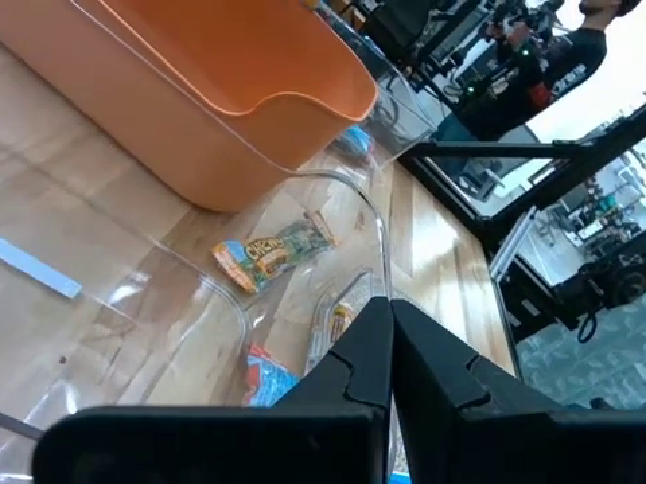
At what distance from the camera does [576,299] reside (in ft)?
2.556

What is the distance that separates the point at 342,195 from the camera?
1.553 feet

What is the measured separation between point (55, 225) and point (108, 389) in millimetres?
88

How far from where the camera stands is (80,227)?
232mm

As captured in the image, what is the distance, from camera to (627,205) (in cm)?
360.0

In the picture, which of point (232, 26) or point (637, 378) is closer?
point (232, 26)

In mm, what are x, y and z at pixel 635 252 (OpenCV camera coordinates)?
(557, 18, 729)

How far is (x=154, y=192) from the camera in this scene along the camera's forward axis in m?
0.283

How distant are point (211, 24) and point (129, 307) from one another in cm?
28.5

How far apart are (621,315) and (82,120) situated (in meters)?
2.413

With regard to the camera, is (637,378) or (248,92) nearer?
(248,92)

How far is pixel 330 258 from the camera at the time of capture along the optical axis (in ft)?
1.228

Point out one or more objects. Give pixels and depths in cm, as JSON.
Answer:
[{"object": "orange bin", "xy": [233, 81], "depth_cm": 41.0}]

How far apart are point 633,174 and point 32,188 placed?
454.1cm

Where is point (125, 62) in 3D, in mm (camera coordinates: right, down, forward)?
(-106, -97, 243)

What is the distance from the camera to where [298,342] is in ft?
0.924

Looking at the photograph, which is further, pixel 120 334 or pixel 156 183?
pixel 156 183

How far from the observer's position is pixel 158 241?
0.852ft
